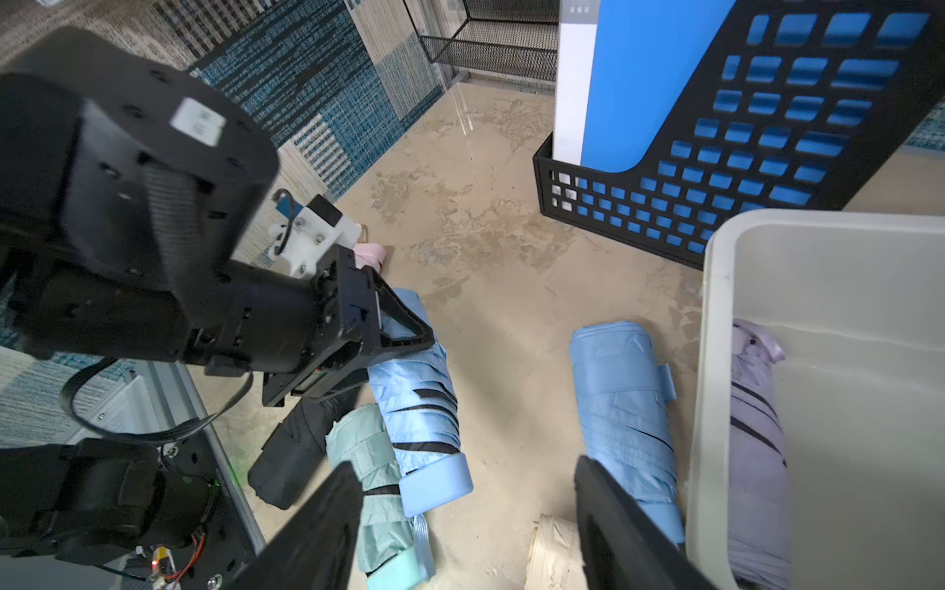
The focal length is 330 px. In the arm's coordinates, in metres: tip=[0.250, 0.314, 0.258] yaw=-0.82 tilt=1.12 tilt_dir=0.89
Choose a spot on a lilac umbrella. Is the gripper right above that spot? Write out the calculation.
Lilac umbrella: pixel (757, 435)
Where the gripper would land: (539, 526)
Gap right in the image ~ 0.152 m
Gap up in the image ~ 0.046 m
Image right, in the arm's axes = (cos(yaw), sin(yaw)) = (cos(-0.82), sin(-0.82)) = (0.682, -0.731)
Image up, in the arm's axes = (-sin(yaw), cos(yaw)) = (0.731, 0.682)
Move = gap right * image right + gap up * image up = 0.152 * (0.682, -0.731) + 0.046 * (0.731, 0.682) = (0.137, -0.080) m
New position = tip + move = (0.250, 0.314) + (0.137, -0.080) = (0.387, 0.234) m
Length of the move = sqrt(0.137**2 + (-0.080)**2) = 0.159 m
Lined up (within 0.02 m)? 0.159 >= 0.02, so no
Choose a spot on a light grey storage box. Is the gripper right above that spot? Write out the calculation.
Light grey storage box: pixel (711, 358)
Where the gripper would land: (539, 526)
Gap right in the image ~ 0.109 m
Gap up in the image ~ 0.064 m
Image right, in the arm's axes = (cos(yaw), sin(yaw)) = (cos(-0.82), sin(-0.82)) = (0.682, -0.731)
Image up, in the arm's axes = (-sin(yaw), cos(yaw)) = (0.731, 0.682)
Move = gap right * image right + gap up * image up = 0.109 * (0.682, -0.731) + 0.064 * (0.731, 0.682) = (0.121, -0.036) m
New position = tip + move = (0.250, 0.314) + (0.121, -0.036) = (0.371, 0.278) m
Length of the move = sqrt(0.121**2 + (-0.036)**2) = 0.126 m
Lined up (within 0.02 m)? 0.126 >= 0.02, so no
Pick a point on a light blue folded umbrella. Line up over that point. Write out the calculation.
Light blue folded umbrella: pixel (417, 413)
Where the gripper would land: (539, 526)
Gap right in the image ~ -0.063 m
Gap up in the image ~ 0.054 m
Image right, in the arm's axes = (cos(yaw), sin(yaw)) = (cos(-0.82), sin(-0.82)) = (0.682, -0.731)
Image up, in the arm's axes = (-sin(yaw), cos(yaw)) = (0.731, 0.682)
Move = gap right * image right + gap up * image up = -0.063 * (0.682, -0.731) + 0.054 * (0.731, 0.682) = (-0.003, 0.083) m
New position = tip + move = (0.250, 0.314) + (-0.003, 0.083) = (0.247, 0.397) m
Length of the move = sqrt((-0.003)**2 + 0.083**2) = 0.083 m
Lined up already (within 0.02 m)? 0.083 >= 0.02, so no
